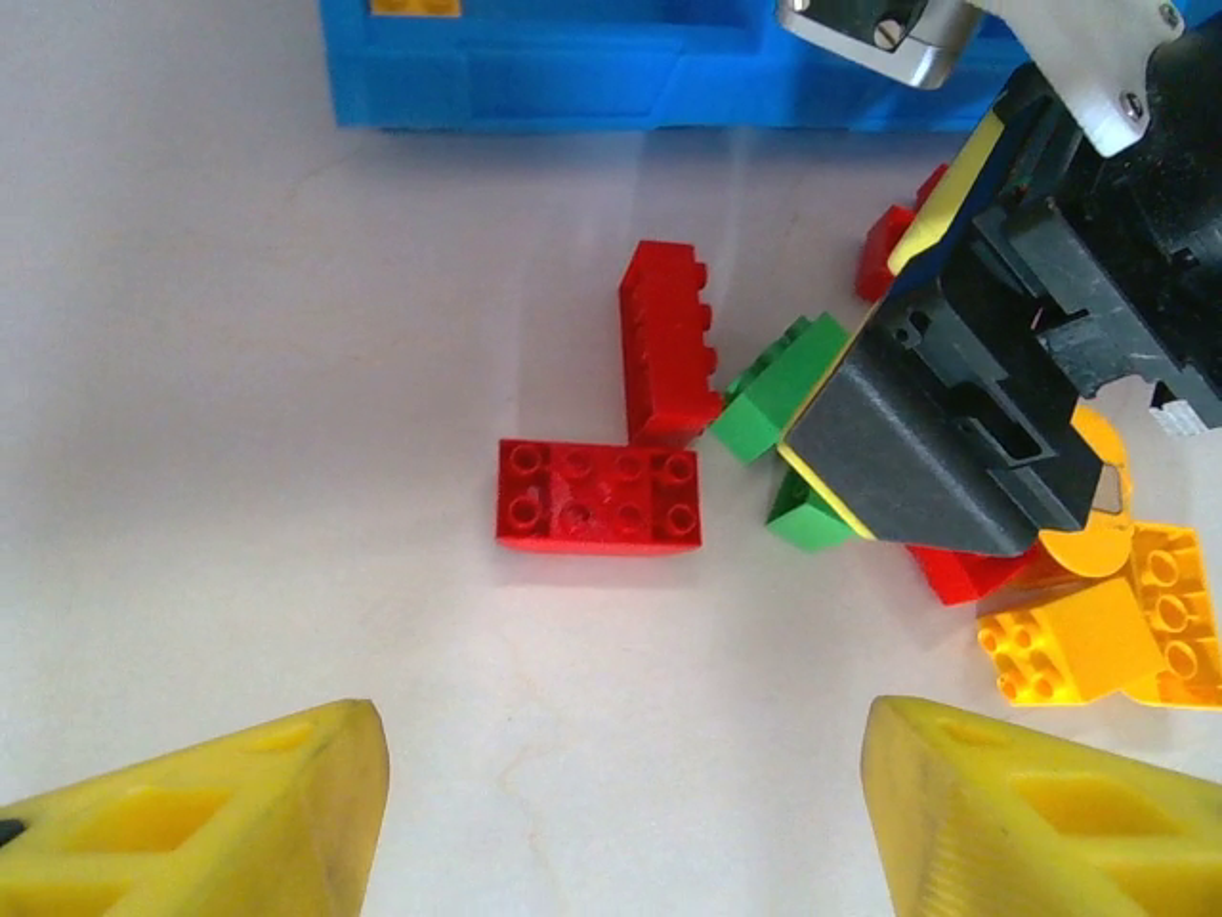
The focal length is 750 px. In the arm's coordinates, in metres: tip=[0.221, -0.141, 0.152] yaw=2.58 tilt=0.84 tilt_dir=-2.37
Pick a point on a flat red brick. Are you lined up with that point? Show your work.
Flat red brick: at (598, 493)
Going straight down, the gripper lands at: (505, 740)
Error right in the image ≈ 0.022 m
Error up in the image ≈ 0.070 m
Image right, in the arm's axes = (cos(yaw), sin(yaw)) = (cos(2.58), sin(2.58)) = (-0.846, 0.533)
Image up, in the arm's axes = (-sin(yaw), cos(yaw)) = (-0.533, -0.846)
Move = error right × image right + error up × image up = 0.022 × (-0.846, 0.533) + 0.070 × (-0.533, -0.846) = (-0.056, -0.047) m
Goal = tip + move = (0.221, -0.141) + (-0.056, -0.047) = (0.165, -0.188) m
Distance to move = √((-0.056)² + (-0.047)²) = 0.073 m
Lined up (within 0.02 m)? 0.073 ≥ 0.02, so no
